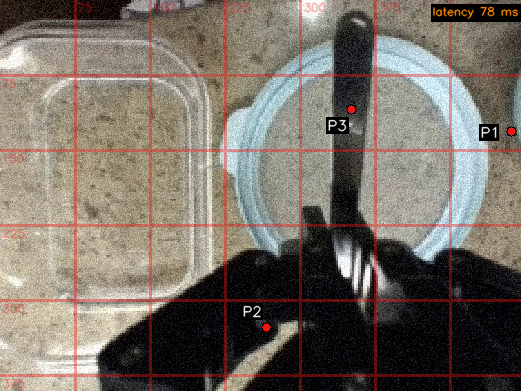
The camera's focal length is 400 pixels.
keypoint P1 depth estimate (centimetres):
31.3
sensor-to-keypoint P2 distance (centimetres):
12.4
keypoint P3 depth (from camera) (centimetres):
12.8
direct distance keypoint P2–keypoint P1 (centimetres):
28.7
